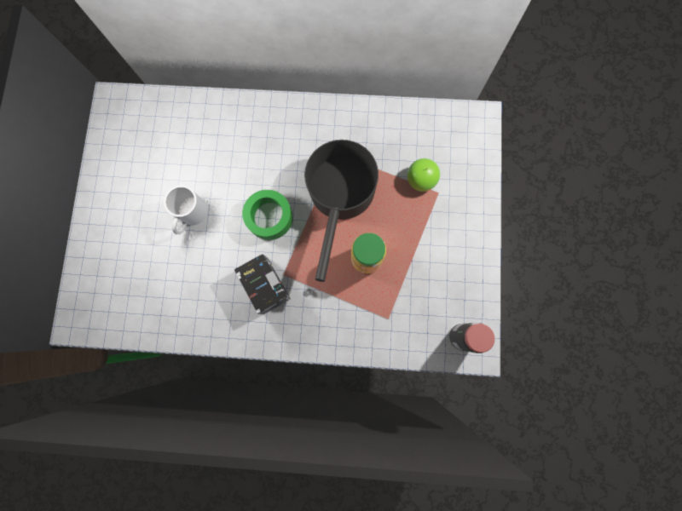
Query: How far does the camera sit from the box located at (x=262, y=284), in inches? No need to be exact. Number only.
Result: 39
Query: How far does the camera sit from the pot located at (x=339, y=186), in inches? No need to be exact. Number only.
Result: 43
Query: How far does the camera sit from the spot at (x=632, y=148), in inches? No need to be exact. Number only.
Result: 79
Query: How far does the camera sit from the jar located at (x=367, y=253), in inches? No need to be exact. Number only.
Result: 36
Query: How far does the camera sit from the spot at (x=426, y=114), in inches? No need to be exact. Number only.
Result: 44
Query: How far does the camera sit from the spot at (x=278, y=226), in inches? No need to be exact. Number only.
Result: 40
